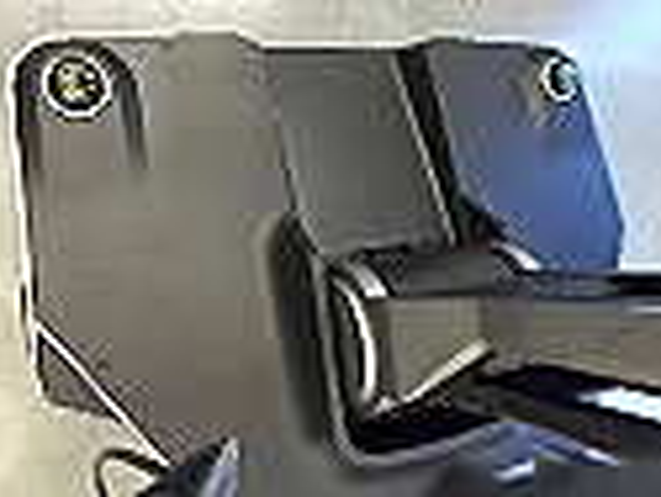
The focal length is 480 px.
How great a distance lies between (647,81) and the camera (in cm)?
112.3

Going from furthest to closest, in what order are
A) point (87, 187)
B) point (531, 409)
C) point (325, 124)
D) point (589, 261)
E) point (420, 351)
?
1. point (589, 261)
2. point (325, 124)
3. point (87, 187)
4. point (420, 351)
5. point (531, 409)

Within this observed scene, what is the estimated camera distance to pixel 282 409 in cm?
40.1

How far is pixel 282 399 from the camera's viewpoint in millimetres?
402

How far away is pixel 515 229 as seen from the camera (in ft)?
1.805

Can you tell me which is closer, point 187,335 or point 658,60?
point 187,335

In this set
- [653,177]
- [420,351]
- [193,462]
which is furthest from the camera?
[653,177]

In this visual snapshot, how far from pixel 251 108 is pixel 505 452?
414mm

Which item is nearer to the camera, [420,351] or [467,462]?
[420,351]

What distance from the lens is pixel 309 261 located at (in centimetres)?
40.3

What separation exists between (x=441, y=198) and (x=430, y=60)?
157mm

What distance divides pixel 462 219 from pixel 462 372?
0.768ft

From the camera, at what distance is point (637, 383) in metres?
0.255

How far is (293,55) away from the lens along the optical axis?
0.538 meters

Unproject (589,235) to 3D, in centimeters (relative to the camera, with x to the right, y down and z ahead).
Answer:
(31.0, -1.6, 59.6)

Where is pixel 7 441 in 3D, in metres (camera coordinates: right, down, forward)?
(-0.436, 0.262, 0.622)

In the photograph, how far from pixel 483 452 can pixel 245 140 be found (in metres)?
0.372

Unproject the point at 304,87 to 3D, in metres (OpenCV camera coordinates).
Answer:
(-0.030, -0.178, 0.528)

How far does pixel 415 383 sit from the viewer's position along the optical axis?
34.5 centimetres

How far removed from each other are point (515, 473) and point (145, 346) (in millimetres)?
373

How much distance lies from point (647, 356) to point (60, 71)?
445mm

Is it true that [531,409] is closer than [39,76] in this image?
Yes

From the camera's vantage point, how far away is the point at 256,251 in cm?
42.1
